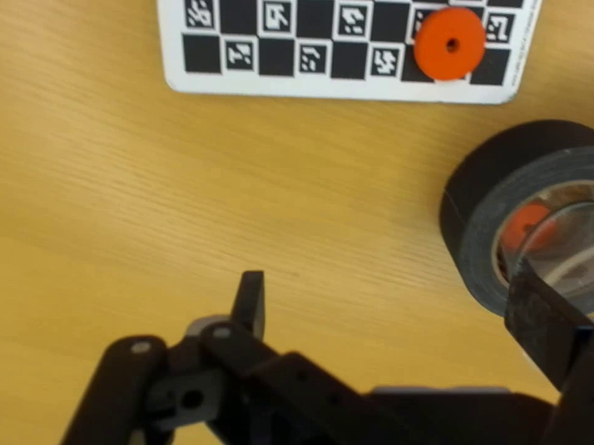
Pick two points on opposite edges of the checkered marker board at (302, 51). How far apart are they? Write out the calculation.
Real size ≈ 19.9 cm
Edges: (163, 51), (528, 51)
Size in the image = 528 - 163 = 365 px
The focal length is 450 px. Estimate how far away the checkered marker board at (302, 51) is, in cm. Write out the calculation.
Distance from the camera = focal length × real size / size in the image = 450 × 19.9 / 365 = 24.5 cm
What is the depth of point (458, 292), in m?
0.34
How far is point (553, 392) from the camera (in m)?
0.40
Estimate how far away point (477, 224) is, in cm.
25.9
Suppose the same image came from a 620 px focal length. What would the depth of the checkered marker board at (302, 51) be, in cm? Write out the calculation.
Distance from the camera = focal length × real size / size in the image = 620 × 19.9 / 365 = 33.8 cm
